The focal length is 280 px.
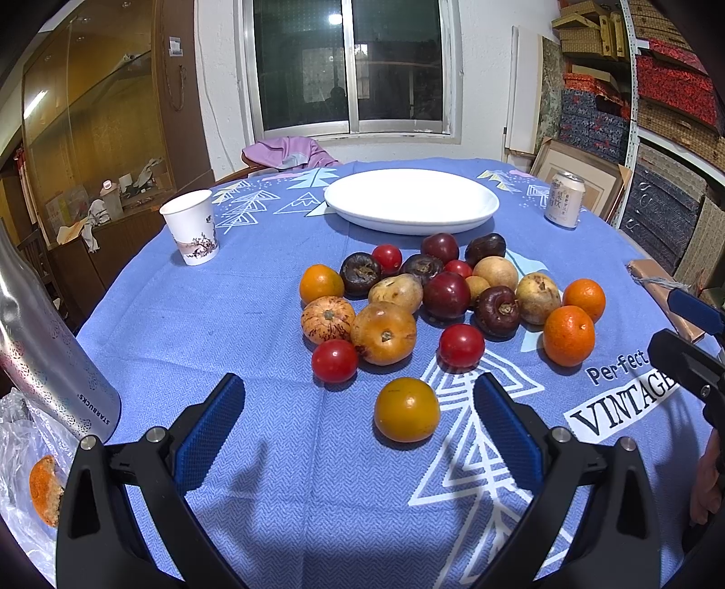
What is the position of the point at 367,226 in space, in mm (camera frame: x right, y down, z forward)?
(11, -86, 328)

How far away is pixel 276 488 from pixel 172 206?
0.353 meters

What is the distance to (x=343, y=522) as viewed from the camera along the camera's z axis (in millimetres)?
110

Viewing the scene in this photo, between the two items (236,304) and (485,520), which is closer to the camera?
(485,520)

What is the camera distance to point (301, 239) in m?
0.348

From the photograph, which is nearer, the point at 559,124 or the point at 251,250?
the point at 251,250

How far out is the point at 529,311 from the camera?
200 millimetres

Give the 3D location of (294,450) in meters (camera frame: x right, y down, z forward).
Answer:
(-0.038, 0.091, 0.146)

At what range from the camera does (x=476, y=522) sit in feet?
0.330

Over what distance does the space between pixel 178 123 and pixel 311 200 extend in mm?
1030

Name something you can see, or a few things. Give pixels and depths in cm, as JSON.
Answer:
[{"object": "blue printed tablecloth", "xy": [227, 317], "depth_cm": 24.0}]

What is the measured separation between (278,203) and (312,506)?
1.520 feet

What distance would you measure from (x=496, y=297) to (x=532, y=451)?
16.2 centimetres

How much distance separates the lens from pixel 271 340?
218 mm

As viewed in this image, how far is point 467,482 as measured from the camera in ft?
0.397

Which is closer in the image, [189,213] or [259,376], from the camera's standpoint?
[259,376]

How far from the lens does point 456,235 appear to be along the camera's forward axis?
33.7 cm

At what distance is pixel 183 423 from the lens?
0.069m
